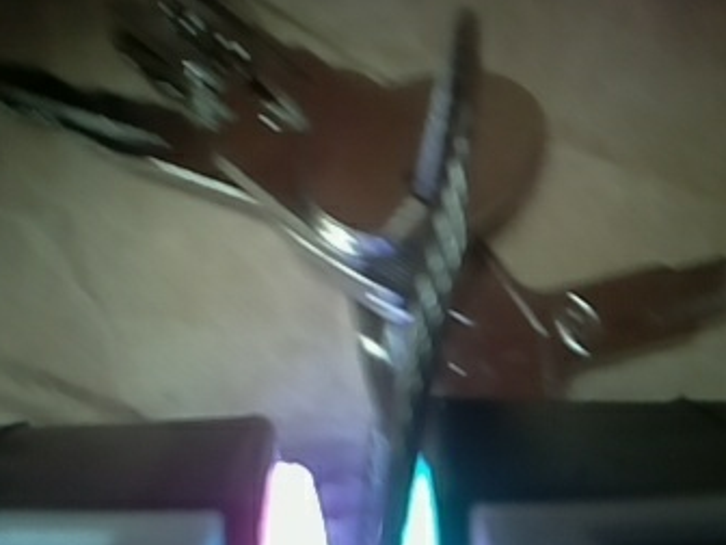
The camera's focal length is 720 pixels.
how far away is the silver keys seen at <316, 154> from the camera in this shot 8.4 centimetres.
How far off is the point at <437, 107> from whoever took this picture? 8.7 centimetres.
What's the as-the-crow-flies distance from the silver keys seen at <316, 154> to the point at <437, 107>? 1.6 centimetres.
how about the point at <368, 243>, is it farther than 18 centimetres from the camera
(yes/no) No.
So how far away from us is the point at <329, 375> in this picture? 7.7 centimetres.
